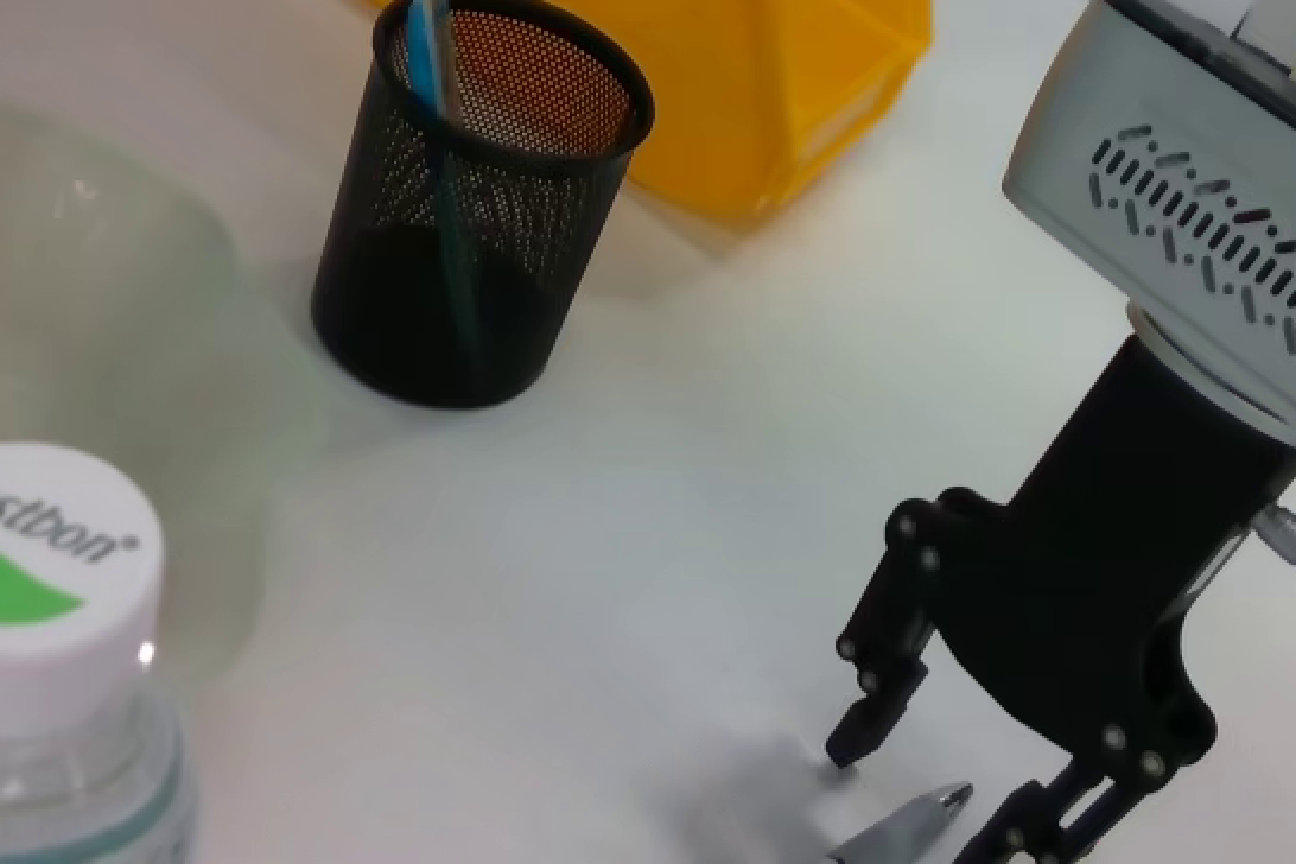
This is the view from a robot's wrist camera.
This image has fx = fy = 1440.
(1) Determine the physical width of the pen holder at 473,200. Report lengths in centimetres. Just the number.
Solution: 7.5
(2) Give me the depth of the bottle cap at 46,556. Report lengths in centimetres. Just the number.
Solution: 18.9
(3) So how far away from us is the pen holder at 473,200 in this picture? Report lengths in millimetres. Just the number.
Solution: 399
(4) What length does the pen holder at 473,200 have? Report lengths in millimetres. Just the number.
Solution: 129
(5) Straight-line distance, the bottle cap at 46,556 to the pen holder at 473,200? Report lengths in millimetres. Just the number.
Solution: 220
